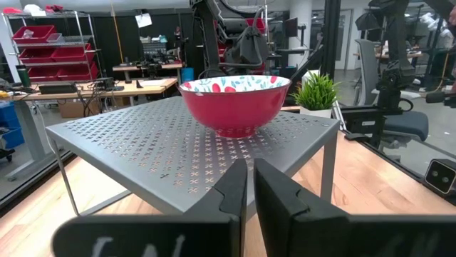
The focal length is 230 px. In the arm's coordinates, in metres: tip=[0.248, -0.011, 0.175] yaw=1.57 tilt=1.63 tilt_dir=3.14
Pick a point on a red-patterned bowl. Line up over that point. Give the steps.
Red-patterned bowl: pixel (235, 103)
Where the gripper would land: (251, 232)
Error right in the picture ≈ -0.004 m
Error up in the picture ≈ 0.093 m
Picture right, in the arm's axes = (cos(yaw), sin(yaw)) = (cos(1.57), sin(1.57)) = (0.001, 1.000)
Picture up, in the arm's axes = (-sin(yaw), cos(yaw)) = (-1.000, 0.001)
Move = error right * picture right + error up * picture up = -0.004 * (0.001, 1.000) + 0.093 * (-1.000, 0.001) = (-0.093, -0.004) m
Target = tip + move = (0.248, -0.011) + (-0.093, -0.004) = (0.155, -0.015) m
Length of the move = sqrt((-0.093)^2 + (-0.004)^2) = 0.093 m
Lined up already (within 0.02 m)? 0.093 >= 0.02, so no
